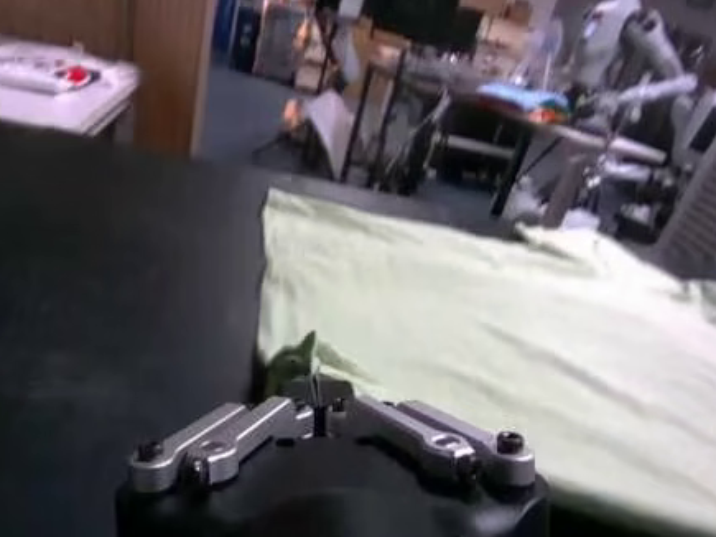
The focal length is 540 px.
- Euclidean distance the point at column 53, row 73 to the shirt at column 539, row 333 (centimetres): 79.6
- the point at column 636, row 490 distance to camera (centimetres): 31.9
- more distant of the shirt at column 539, row 333 / the point at column 20, row 83: point at column 20, row 83
- the point at column 489, row 361 z distance from camera (centimetres): 41.2
- the point at column 216, row 188 camera range (centimetres): 58.5
- measured depth of the point at column 53, row 73 (centimetres): 79.7
- the point at column 567, row 195/the point at column 336, row 25 farther from lens: point at column 336, row 25
